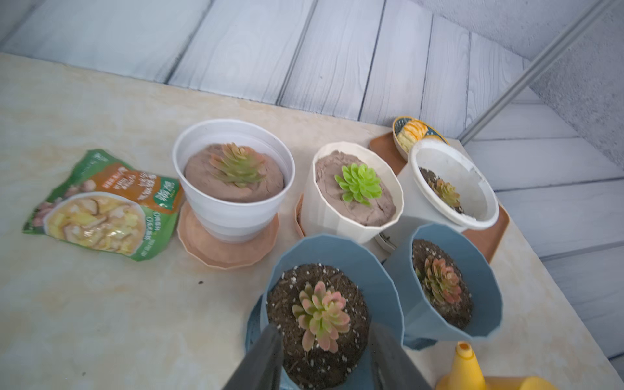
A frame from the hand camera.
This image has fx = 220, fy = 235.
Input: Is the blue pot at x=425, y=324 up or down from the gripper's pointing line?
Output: Move the gripper down.
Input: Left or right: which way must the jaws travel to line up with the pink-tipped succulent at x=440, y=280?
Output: Right, that's it.
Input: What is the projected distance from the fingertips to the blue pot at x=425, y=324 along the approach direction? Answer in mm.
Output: Approx. 104 millimetres.
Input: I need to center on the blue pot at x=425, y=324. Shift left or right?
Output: I'd say right.
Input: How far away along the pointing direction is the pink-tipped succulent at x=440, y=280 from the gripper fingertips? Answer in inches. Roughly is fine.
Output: About 6 inches along the axis.
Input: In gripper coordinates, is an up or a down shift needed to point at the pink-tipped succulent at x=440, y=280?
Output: It's down in the gripper's frame.
